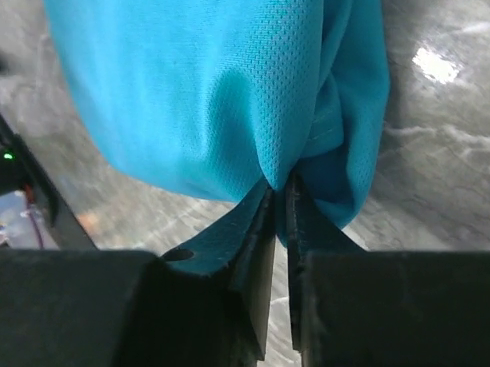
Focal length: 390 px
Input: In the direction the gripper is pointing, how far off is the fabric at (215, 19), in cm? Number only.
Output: 5.8
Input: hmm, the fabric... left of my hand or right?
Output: left
